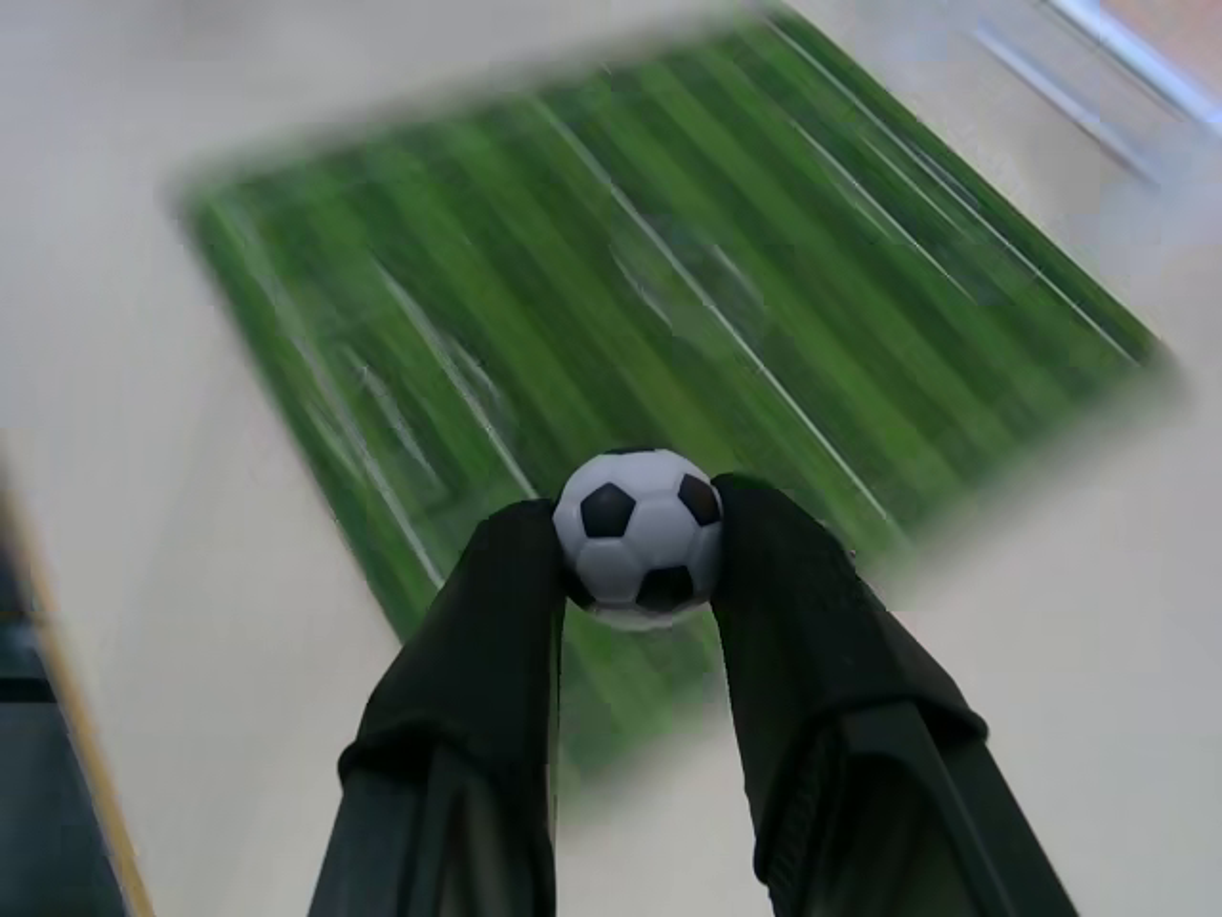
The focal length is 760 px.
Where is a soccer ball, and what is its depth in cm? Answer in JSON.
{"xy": [642, 537], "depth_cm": 8.7}
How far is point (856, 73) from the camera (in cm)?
27.2
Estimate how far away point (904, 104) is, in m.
0.27
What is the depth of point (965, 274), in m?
0.23
